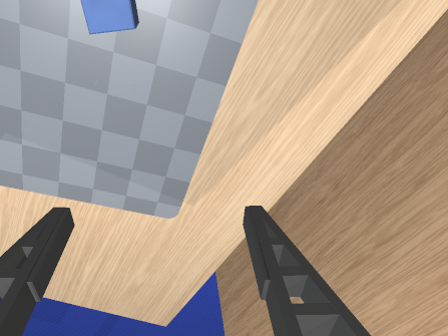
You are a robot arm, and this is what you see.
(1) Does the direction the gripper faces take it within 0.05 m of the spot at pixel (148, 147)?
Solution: no
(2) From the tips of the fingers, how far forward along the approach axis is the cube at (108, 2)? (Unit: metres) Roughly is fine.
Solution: 0.25
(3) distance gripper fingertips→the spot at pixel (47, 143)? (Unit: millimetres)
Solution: 366
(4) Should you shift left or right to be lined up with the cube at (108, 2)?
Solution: left
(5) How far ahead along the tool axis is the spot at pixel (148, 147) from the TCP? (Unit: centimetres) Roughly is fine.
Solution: 30
